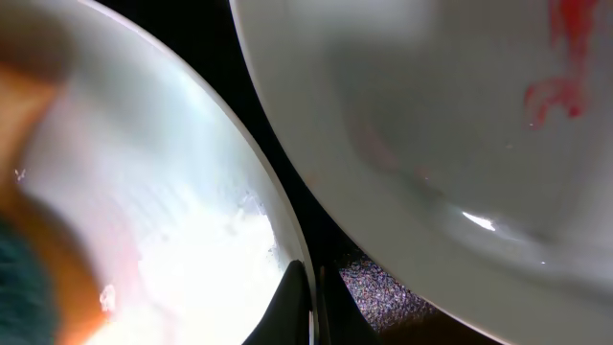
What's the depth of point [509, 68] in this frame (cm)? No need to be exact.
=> It's about 8 cm away.
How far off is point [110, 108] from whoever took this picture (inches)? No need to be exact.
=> Point [110, 108] sits about 4 in away.
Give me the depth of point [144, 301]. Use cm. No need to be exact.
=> Point [144, 301] sits about 12 cm away.
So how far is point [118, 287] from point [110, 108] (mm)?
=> Approximately 67 mm.
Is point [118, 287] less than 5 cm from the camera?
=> nope
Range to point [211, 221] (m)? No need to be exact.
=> 0.10 m from the camera.
